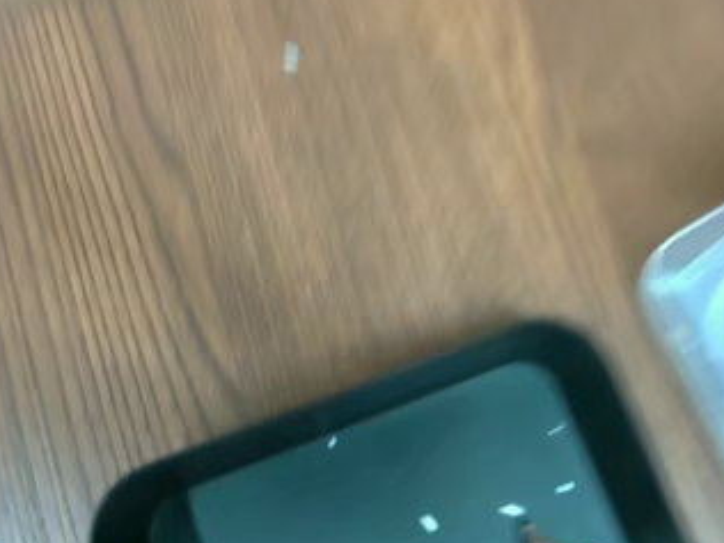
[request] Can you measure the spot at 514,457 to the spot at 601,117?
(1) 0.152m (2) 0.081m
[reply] (1) 0.152m
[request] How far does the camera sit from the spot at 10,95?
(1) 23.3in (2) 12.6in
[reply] (2) 12.6in
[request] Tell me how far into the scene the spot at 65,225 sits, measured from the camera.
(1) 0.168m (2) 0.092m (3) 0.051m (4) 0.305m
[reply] (4) 0.305m
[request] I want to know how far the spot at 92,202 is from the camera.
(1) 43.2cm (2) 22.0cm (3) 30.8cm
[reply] (3) 30.8cm
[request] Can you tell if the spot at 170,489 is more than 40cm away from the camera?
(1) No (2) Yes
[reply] (1) No
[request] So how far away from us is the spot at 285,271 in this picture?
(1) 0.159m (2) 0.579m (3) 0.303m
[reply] (3) 0.303m
